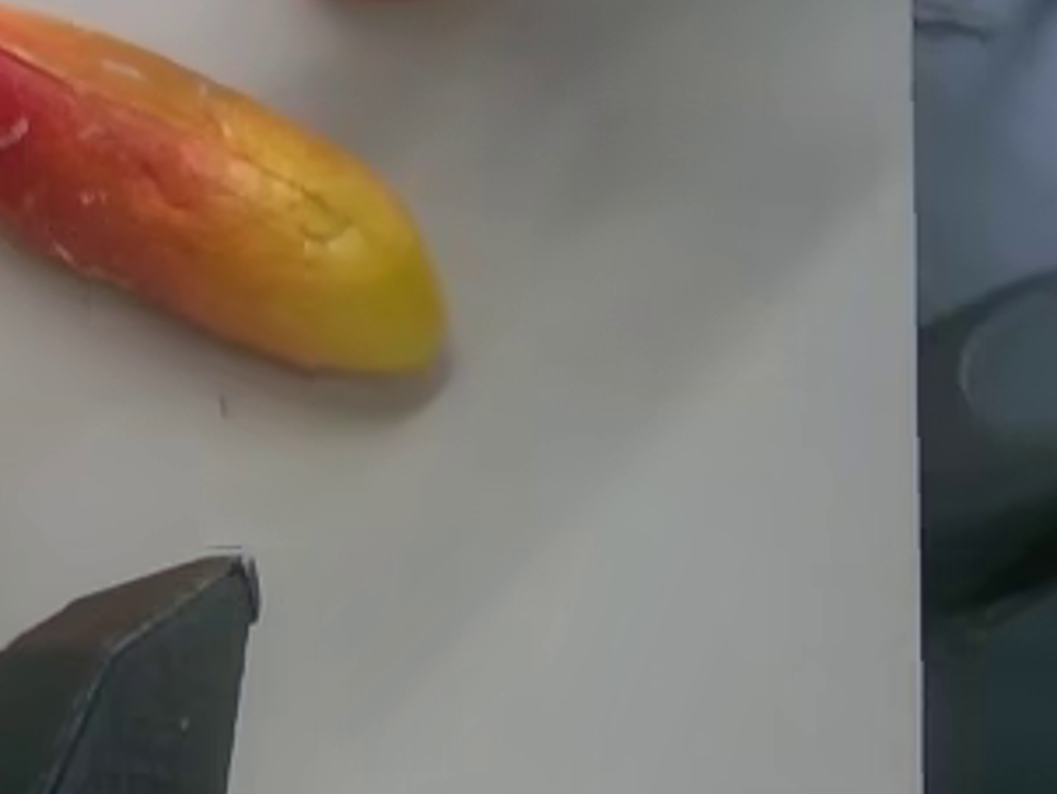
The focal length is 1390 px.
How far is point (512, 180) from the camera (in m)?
0.31
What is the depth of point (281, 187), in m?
0.26
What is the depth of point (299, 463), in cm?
26.6
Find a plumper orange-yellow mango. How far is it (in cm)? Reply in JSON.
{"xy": [106, 159], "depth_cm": 25.8}
